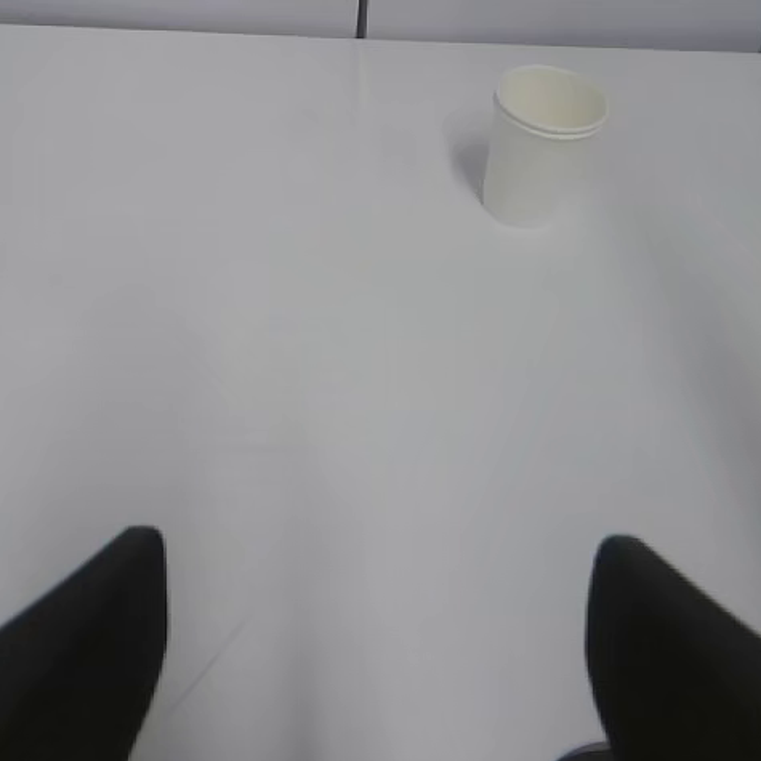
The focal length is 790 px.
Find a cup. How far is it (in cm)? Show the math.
Position in the image: (548, 108)
Edge pixels: (535, 225), (555, 67)
Size in pixels = sqrt((555 - 535)^2 + (225 - 67)^2) = 159 px
Real size ≈ 10.1 cm
Depth = focal length * real size / size in pixels = 790 * 10.1 / 159 = 50.2 cm
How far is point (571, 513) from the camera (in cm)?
39.2
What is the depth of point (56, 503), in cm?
37.0
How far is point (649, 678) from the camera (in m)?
0.098
